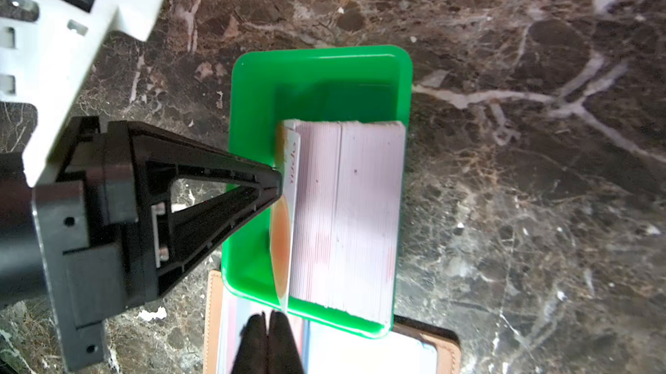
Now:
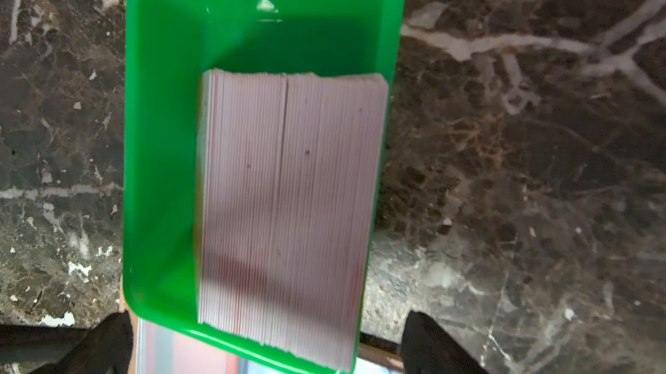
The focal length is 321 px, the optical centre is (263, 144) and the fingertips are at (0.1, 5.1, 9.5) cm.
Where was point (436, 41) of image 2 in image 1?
[442, 95]
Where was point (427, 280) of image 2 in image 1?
[448, 271]
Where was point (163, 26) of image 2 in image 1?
[255, 92]
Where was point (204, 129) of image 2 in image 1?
[285, 158]
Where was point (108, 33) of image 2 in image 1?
[203, 94]
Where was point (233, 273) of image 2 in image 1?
[306, 256]
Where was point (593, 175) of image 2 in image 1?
[565, 187]
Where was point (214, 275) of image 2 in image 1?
[293, 258]
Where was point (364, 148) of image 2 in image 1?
[391, 169]
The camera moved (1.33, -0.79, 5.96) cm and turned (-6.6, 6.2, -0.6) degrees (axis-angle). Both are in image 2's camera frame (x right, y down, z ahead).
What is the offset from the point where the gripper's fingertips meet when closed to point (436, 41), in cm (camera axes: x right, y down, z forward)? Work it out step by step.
Same point in image 1: (442, 95)
Lens distortion: small
Corrected for the turn = (442, 95) rotated by (6.6, -6.2, 0.6) degrees = (403, 62)
Parallax in x = 403 - 436 = -33 px
Pixels from centre = 403 - 263 = 140 px
Depth = (focal length · move right - pixels from centre · move ahead) / parallax = (321 · 1.33 - 140 · 5.96) / (-33) = (426.93 - 834.4) / (-33) = -407.47 / (-33) = 12.3 cm
Right of the camera ≈ 6.7 cm
Down from the camera ≈ -3.7 cm
From the fingertips = (right, down, depth) - fingertips = (6.7, -3.7, 12.3) - (0.1, 5.1, 9.5) = (6.6, -8.8, 2.8) cm
Would the fingertips close on that exact spot? no
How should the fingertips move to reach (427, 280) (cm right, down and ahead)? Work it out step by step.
Same point in image 1: (448, 271)
Lens distortion: small
Corrected for the turn = (448, 271) rotated by (6.6, -6.2, 0.6) degrees = (398, 226)
Parallax in y = 226 - 280 = -54 px
Pixels from centre = 226 - 144 = 82 px
Depth = (focal length · move down - pixels from centre · move ahead) / parallax = (321 · (-0.79) - 82 · 5.96) / (-54) = (-253.59 - 488.72) / (-54) = -742.31 / (-54) = 13.7 cm
Right of the camera ≈ 7.0 cm
Down from the camera ≈ 5.4 cm
From the fingertips = (right, down, depth) - fingertips = (7.0, 5.4, 13.7) - (0.1, 5.1, 9.5) = (6.9, 0.3, 4.2) cm
Would the fingertips close on that exact spot? no
